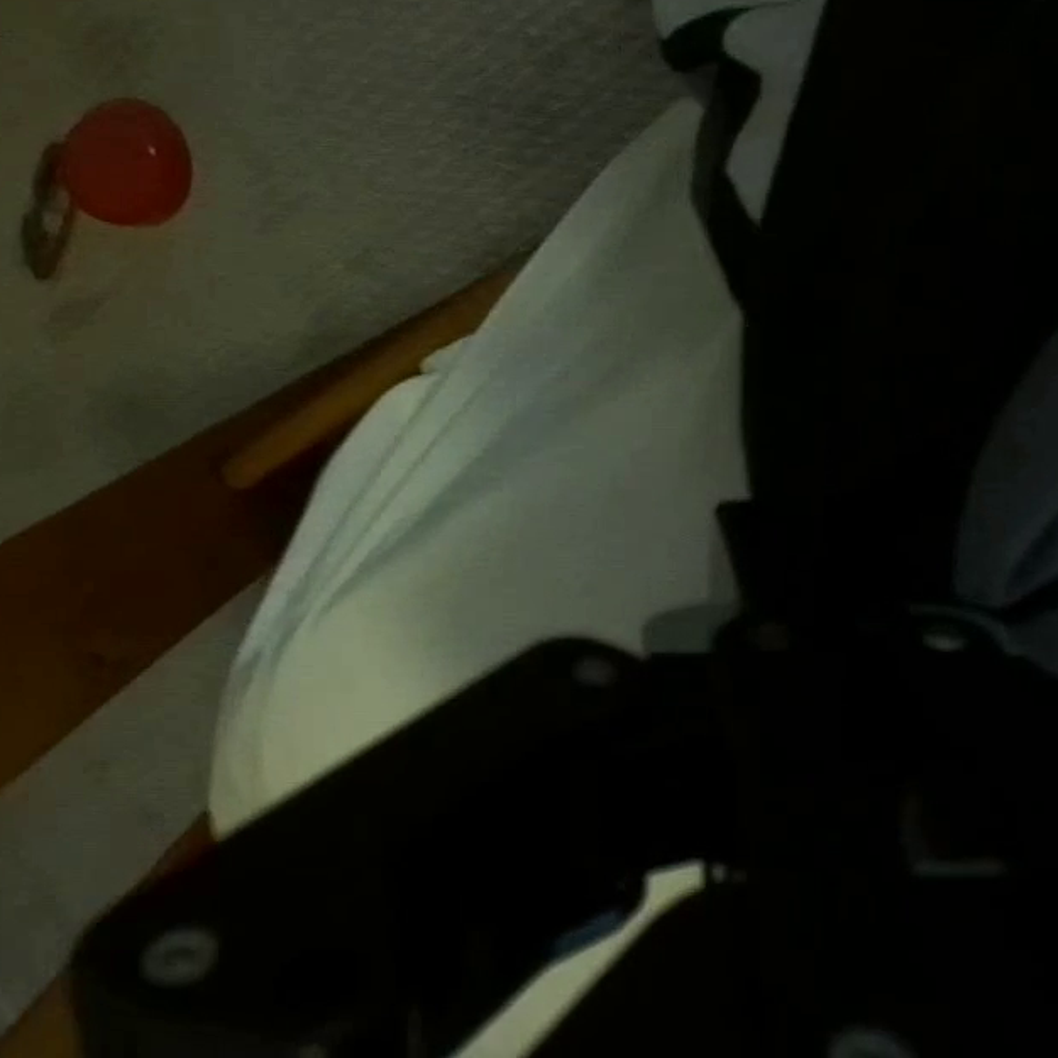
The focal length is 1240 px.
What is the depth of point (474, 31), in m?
1.058
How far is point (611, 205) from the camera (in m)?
0.487
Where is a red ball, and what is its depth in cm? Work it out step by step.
Pixel: (126, 154)
Edge pixels: (58, 161), (190, 161)
Size in pixels = 190 - 58 = 132 px
Actual size ≈ 11.7 cm
Depth = focal length * actual size / size in pixels = 1240 * 11.7 / 132 = 109.9 cm
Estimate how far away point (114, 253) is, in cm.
121.7
